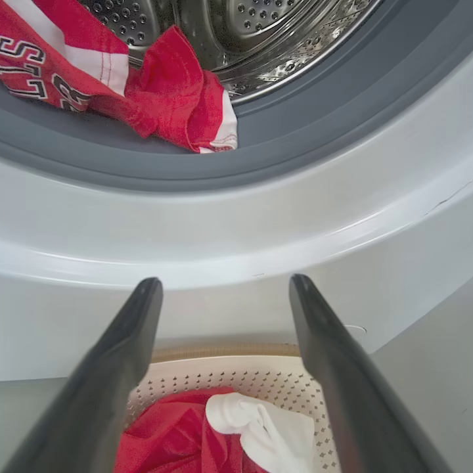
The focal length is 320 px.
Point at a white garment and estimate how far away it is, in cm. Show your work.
Location: (275, 429)
Endpoints: (206, 416), (312, 452)
Size in the image = sqrt((312 - 206)^2 + (452 - 416)^2) = 112 px
True size ≈ 10.3 cm
Depth = focal length * true size / size in the image = 320 * 10.3 / 112 = 29.4 cm
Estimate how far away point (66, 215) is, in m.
0.203
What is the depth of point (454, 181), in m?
0.211
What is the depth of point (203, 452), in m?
0.293
